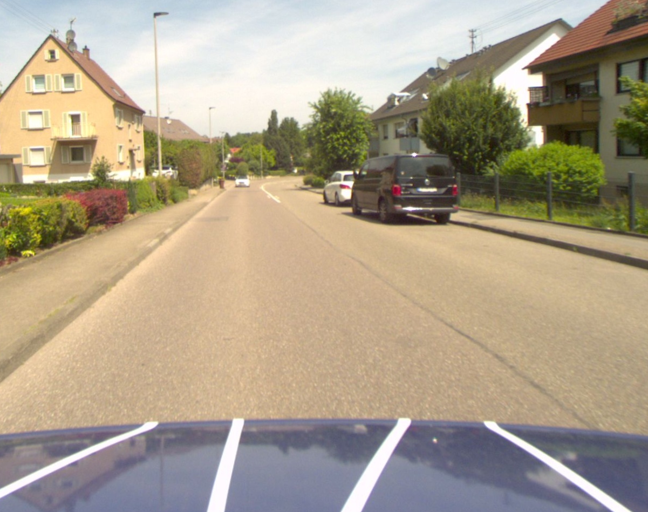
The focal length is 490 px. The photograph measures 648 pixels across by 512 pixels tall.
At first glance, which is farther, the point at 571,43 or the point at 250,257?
the point at 571,43

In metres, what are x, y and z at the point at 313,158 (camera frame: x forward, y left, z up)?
(54.22, 1.52, 10.81)

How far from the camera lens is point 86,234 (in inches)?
404

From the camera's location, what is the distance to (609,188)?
77.7ft

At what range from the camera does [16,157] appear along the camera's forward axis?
99.2 feet

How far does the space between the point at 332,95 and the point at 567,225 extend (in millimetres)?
34214

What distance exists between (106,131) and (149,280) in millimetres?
30739

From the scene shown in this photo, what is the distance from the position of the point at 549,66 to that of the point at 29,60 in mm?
33231

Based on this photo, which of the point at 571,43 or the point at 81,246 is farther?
the point at 571,43

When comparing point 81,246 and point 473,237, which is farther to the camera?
point 473,237

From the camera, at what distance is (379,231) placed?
526 inches

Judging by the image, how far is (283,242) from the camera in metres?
11.2

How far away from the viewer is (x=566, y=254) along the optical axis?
993 cm

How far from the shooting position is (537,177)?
19226 mm

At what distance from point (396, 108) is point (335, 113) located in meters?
5.31

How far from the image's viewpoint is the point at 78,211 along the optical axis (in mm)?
9230

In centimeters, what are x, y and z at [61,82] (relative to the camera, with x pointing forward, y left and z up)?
(3205, 1943, 1252)

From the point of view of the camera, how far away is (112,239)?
10.6m

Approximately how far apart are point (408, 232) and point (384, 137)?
35674 millimetres

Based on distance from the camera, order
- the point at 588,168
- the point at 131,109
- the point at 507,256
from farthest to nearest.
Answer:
the point at 131,109 → the point at 588,168 → the point at 507,256

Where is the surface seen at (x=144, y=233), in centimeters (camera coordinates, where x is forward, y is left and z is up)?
(1189, 457, 54)

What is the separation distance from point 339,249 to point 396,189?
397 centimetres

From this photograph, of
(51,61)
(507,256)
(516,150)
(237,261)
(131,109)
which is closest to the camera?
(237,261)
